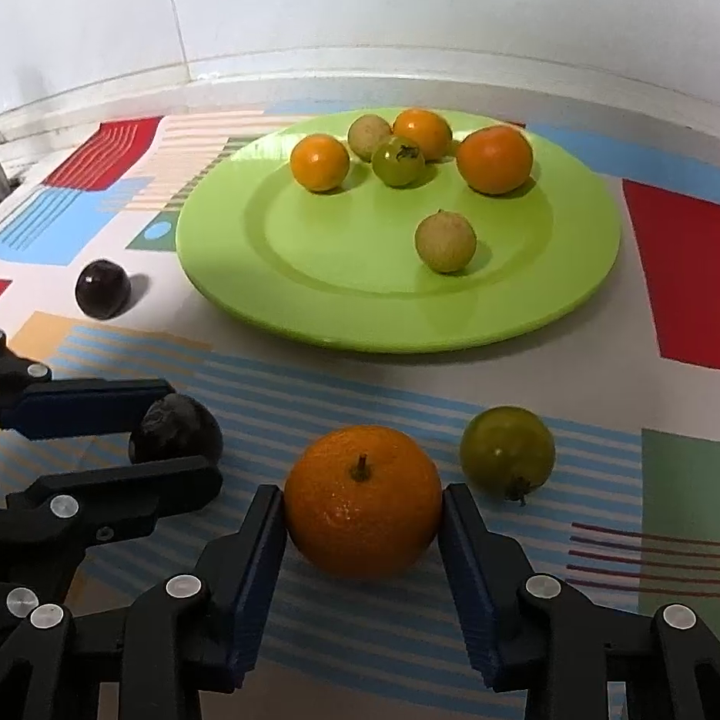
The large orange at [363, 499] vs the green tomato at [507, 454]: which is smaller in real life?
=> The green tomato.
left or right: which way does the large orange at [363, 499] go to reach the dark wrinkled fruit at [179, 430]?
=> Left.
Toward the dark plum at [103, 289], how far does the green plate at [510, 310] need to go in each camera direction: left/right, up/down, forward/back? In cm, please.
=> Left by 17.2 centimetres, then up by 1.6 centimetres, then forward by 2.8 centimetres.
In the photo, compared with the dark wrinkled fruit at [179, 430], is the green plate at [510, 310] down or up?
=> Up.
